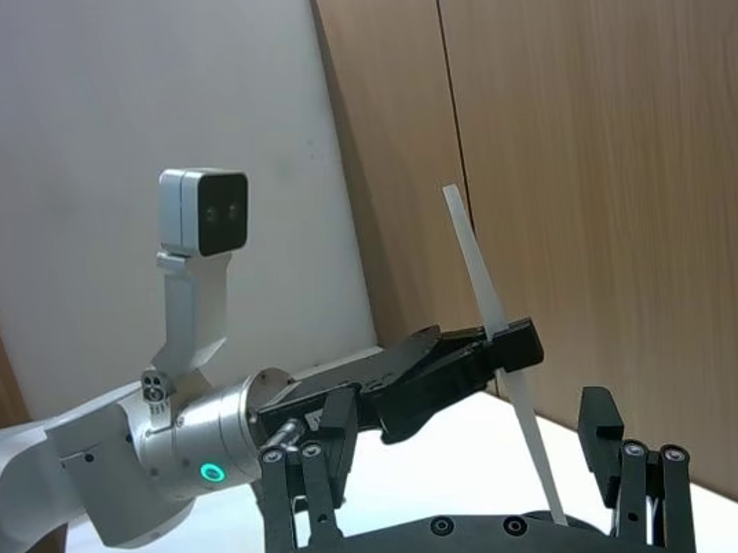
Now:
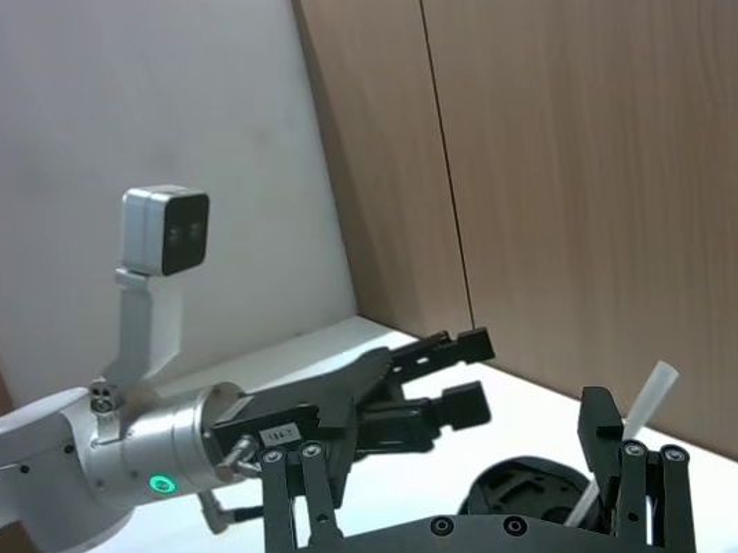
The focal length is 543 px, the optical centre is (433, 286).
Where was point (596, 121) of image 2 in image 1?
[619, 150]
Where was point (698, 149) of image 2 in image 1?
[725, 179]
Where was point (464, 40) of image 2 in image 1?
[485, 68]
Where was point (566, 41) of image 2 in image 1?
[588, 70]
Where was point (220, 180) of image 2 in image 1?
hidden
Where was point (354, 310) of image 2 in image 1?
[373, 334]
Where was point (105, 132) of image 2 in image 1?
[132, 158]
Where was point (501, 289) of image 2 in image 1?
hidden
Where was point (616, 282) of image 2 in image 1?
[639, 314]
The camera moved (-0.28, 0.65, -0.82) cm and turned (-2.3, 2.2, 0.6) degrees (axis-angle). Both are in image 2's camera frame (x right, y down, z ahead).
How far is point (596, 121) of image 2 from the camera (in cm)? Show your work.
Match in image 1: (619, 150)
Lens distortion: small
With the camera's turn undone = (619, 150) rotated by (2.3, -2.2, -0.6) degrees = (596, 127)
Parallax in y = 127 - 121 = 6 px, too small to triangulate
Estimated depth: about 47.7 cm
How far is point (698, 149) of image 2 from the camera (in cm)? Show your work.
Match in image 1: (725, 179)
Lens distortion: small
With the camera's turn undone = (725, 179) rotated by (2.3, -2.2, -0.6) degrees = (700, 156)
Parallax in y = 156 - 149 = 7 px, too small to triangulate
Estimated depth: about 40.7 cm
